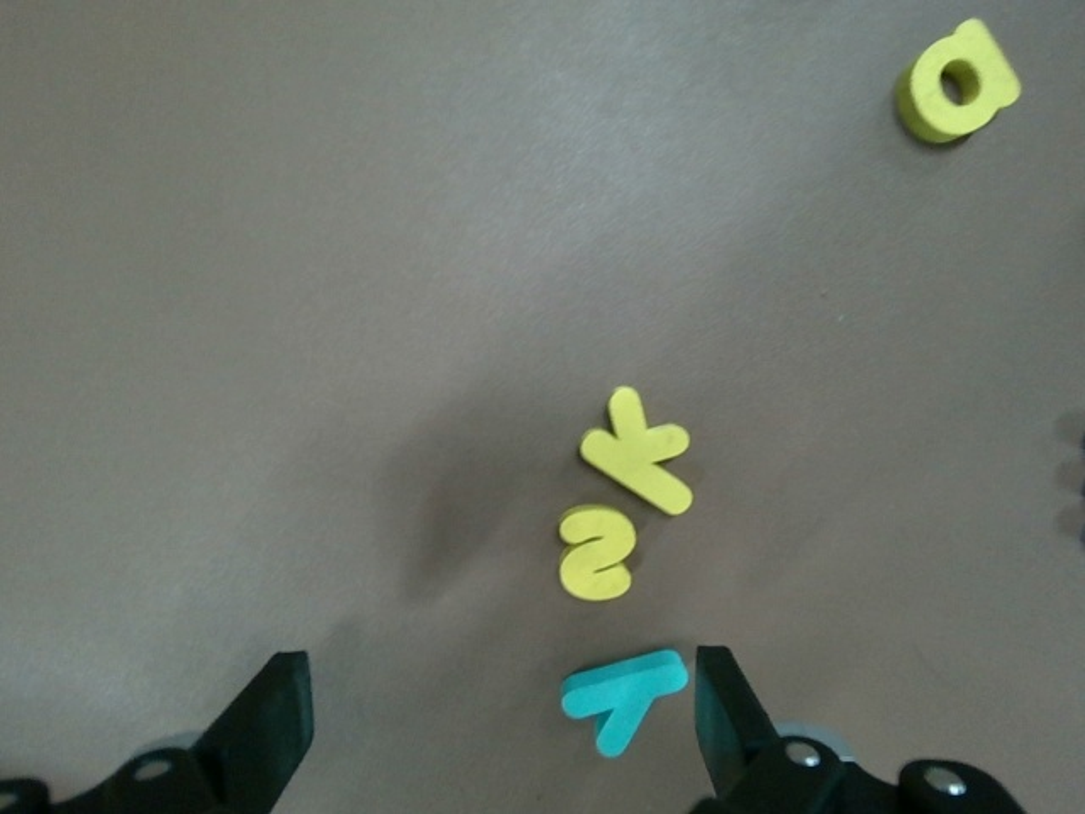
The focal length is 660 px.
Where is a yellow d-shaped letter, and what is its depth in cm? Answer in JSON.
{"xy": [953, 82], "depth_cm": 17.3}
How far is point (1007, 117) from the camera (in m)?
0.173
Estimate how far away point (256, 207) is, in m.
0.169
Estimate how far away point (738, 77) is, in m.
0.170
